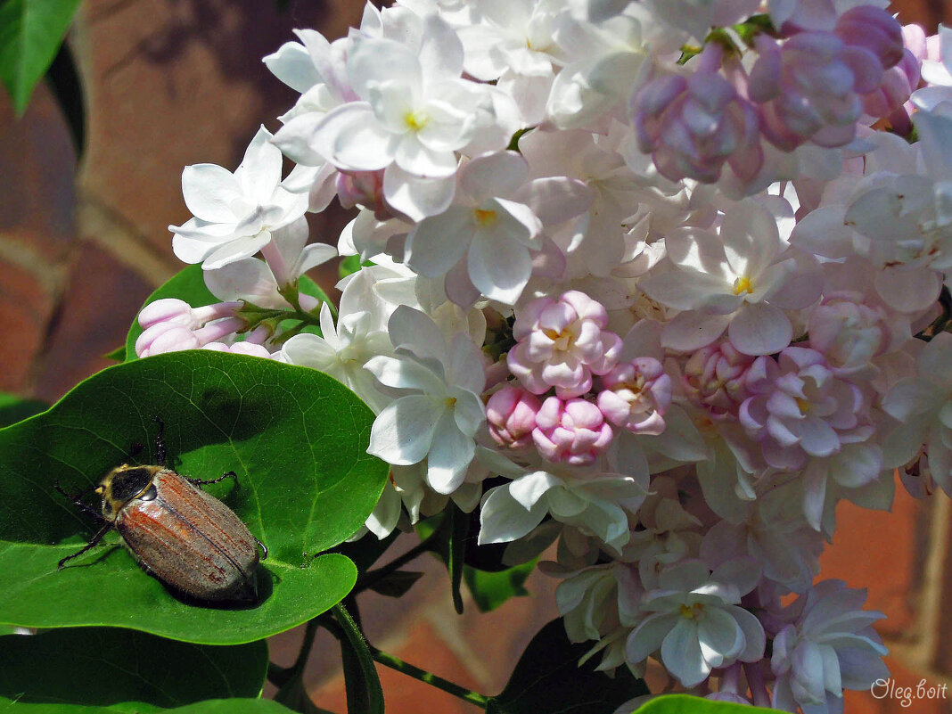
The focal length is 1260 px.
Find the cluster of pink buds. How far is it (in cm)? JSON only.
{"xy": [576, 383], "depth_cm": 15.4}
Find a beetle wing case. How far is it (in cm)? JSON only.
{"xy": [192, 542], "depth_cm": 17.0}
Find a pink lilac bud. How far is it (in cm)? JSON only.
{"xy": [697, 126], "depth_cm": 13.6}
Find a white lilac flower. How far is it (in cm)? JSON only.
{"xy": [430, 401], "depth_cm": 16.7}
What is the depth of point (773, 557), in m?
0.177
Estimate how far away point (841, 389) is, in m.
0.157
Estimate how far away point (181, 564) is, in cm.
16.9
